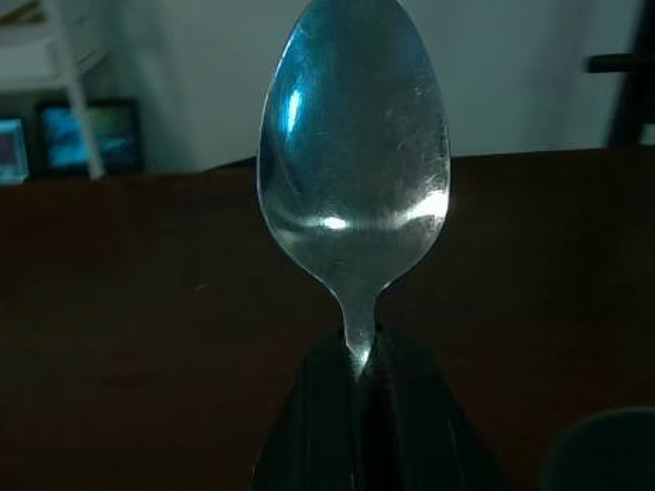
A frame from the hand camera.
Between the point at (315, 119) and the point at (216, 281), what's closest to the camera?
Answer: Should be the point at (315, 119).
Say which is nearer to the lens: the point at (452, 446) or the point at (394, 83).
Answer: The point at (452, 446) is nearer.
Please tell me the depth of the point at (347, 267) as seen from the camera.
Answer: I'd say 0.115 m.
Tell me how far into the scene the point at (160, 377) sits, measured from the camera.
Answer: Depth: 0.334 m.
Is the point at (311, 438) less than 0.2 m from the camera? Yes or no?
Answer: Yes
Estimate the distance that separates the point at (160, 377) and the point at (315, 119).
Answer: My estimate is 0.258 m.
